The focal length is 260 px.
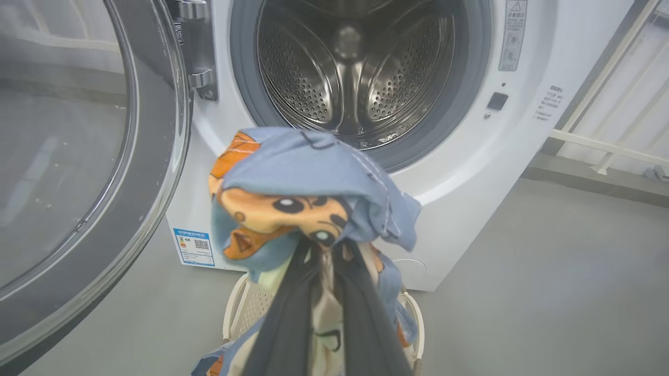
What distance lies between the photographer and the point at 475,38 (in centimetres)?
29.8

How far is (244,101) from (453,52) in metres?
0.285

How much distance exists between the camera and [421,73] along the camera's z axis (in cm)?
39.3

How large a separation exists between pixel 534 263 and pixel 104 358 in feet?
3.394

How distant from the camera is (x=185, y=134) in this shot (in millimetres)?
200

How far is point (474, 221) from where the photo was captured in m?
0.451

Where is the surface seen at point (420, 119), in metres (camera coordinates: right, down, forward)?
(0.134, -0.096, 0.396)

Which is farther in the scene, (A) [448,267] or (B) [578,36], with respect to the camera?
(A) [448,267]

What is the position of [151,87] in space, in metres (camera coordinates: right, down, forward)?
(-0.135, -0.069, 0.183)

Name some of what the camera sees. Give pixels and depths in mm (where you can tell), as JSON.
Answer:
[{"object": "clothes", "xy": [308, 194]}, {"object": "basket", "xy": [235, 307], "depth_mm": 381}]

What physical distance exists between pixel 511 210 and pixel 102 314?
1204mm

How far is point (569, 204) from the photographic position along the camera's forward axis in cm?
105.8

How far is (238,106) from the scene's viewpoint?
0.345 m

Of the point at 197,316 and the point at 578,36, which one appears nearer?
the point at 578,36

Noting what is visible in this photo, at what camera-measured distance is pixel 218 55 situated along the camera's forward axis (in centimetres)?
30.7

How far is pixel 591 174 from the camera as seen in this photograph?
1162 mm

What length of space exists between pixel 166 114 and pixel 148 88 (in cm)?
2.2
